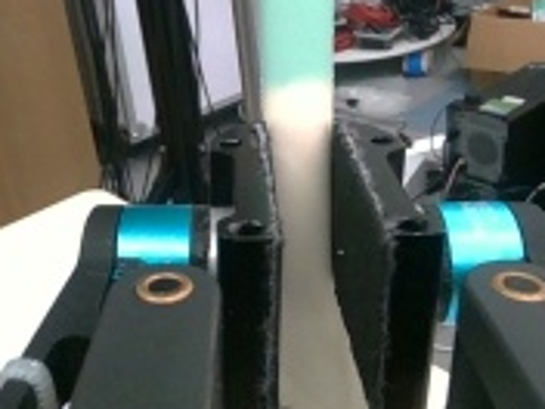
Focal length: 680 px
(1) Estimate the distance from the camera to the spot at 419,88. (Unit: m)
Solution: 2.83 m
(2) Guess how far the spot at 354,75 is from the lens. (Unit: m)
Solution: 3.06 m
(3) For this image, determine the depth of the spot at 23,175. (Unit: m)
Solution: 1.99 m
(4) Give me the depth of the spot at 10,286. (Unit: m)
Solution: 0.61 m
(5) In this picture, how far from the camera is the spot at 44,51? (Unit: m)
Solution: 1.92 m
(6) is the camera less than 1 m away from the spot at 63,20
Solution: No
(7) Find the distance between the spot at 524,44 and the camera. (Unit: m)
Solution: 2.49 m
